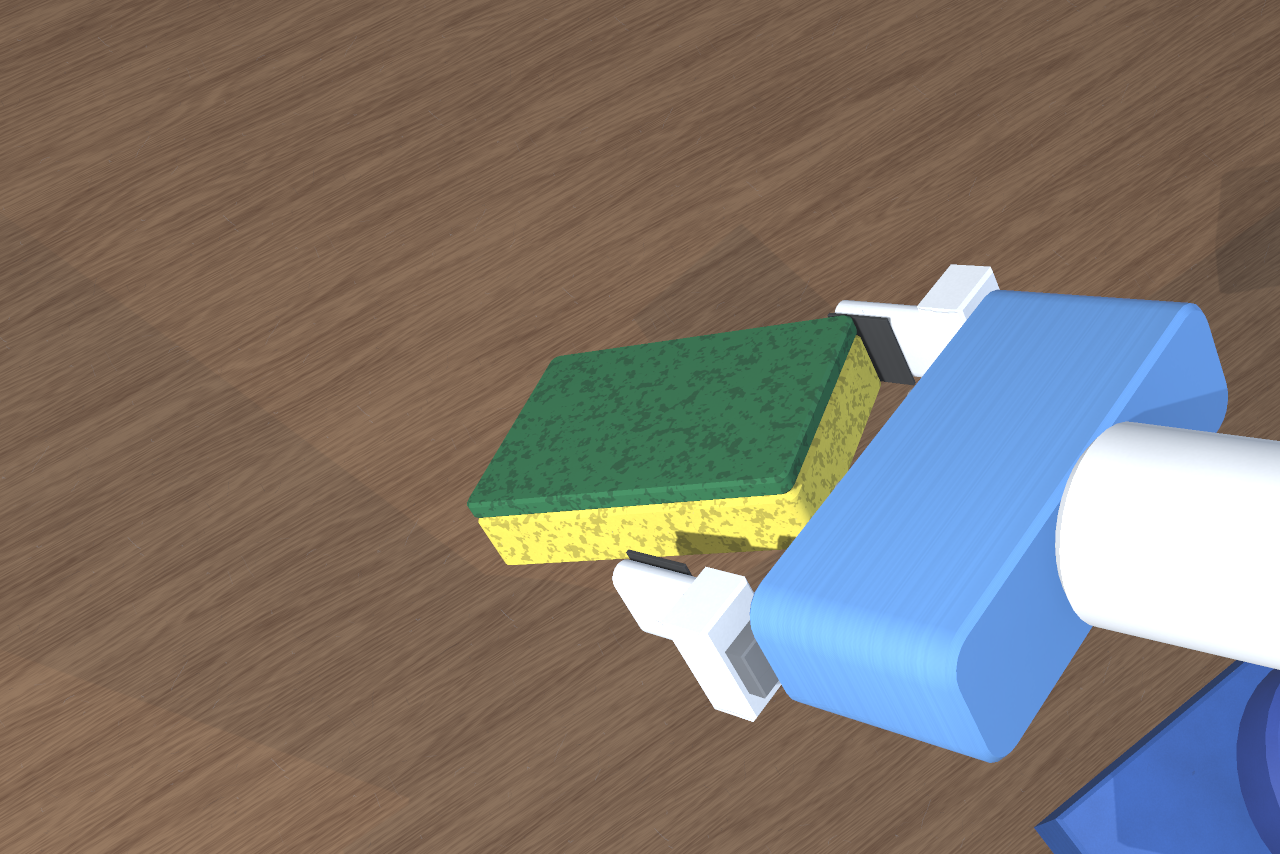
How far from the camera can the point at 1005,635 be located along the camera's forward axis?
34.0cm

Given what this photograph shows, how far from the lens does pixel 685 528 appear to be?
16.98 inches

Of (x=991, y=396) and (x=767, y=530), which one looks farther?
(x=767, y=530)

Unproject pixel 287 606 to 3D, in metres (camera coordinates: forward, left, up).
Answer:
(1.499, 0.329, -0.168)

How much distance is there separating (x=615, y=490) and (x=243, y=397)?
1.200 meters

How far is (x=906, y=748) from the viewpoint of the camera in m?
1.547

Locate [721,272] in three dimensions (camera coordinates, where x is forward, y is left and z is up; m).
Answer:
(1.714, -0.087, 0.165)

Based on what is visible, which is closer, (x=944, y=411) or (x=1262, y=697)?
(x=944, y=411)

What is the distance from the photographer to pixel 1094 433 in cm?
35.8

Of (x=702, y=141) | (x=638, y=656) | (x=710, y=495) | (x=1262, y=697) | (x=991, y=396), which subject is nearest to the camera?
(x=991, y=396)

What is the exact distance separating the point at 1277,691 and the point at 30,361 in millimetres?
1202

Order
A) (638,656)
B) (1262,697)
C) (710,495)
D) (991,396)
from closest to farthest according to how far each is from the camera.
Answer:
(991,396) → (710,495) → (1262,697) → (638,656)

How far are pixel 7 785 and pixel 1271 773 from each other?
1077mm

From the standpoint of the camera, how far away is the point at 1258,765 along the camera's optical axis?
2.484 feet

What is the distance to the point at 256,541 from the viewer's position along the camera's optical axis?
1.517 meters

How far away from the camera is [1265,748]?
2.470 feet

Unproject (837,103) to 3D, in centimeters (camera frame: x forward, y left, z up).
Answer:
(182.4, -22.5, 36.8)

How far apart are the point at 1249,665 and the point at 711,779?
771 millimetres

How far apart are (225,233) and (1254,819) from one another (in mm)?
1190

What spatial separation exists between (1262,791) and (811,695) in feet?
1.545

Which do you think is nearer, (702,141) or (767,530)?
(767,530)

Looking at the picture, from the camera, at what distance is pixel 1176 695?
161.6cm

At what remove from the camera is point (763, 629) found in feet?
1.198
